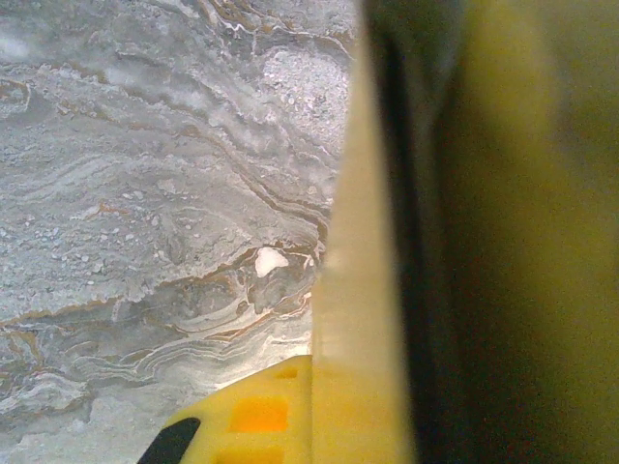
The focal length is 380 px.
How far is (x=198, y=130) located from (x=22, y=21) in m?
0.094

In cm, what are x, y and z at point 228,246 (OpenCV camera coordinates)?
(-5.2, 0.8, 23.2)

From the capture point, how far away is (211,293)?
0.231 meters

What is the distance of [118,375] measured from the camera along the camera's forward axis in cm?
21.4

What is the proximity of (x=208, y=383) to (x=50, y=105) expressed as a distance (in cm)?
17.7

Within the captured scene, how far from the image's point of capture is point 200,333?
230 millimetres

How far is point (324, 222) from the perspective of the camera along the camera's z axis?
0.256 m

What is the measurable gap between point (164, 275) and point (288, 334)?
0.290 ft

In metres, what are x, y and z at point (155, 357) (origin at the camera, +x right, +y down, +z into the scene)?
(-0.093, 0.073, 0.221)

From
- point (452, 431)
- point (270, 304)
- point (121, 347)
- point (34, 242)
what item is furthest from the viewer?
point (270, 304)

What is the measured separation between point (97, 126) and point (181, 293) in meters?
0.102

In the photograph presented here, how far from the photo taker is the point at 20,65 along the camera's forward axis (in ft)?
0.606

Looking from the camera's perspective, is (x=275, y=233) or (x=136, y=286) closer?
(x=136, y=286)

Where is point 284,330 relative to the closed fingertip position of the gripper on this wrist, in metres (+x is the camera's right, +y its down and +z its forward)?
(-0.021, 0.030, 0.159)

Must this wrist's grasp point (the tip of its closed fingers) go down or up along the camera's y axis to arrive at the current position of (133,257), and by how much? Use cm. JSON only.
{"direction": "up", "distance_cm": 2.1}

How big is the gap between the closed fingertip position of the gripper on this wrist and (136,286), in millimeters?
158

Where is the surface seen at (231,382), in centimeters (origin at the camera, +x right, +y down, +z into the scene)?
(-5.2, 9.5, 24.0)

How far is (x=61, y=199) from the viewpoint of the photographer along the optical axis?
196 millimetres

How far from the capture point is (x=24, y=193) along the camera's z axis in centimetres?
18.9

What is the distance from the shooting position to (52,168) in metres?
0.193

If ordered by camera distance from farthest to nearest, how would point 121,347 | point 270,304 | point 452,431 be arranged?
point 270,304 > point 121,347 > point 452,431

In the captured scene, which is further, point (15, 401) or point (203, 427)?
point (15, 401)

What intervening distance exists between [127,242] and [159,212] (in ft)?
0.078

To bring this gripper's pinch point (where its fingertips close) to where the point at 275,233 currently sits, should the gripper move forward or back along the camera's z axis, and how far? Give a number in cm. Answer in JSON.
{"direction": "forward", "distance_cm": 15.0}

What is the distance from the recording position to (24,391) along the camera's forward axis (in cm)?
19.6

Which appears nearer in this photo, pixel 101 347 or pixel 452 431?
pixel 452 431

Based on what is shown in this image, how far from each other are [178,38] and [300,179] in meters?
0.107
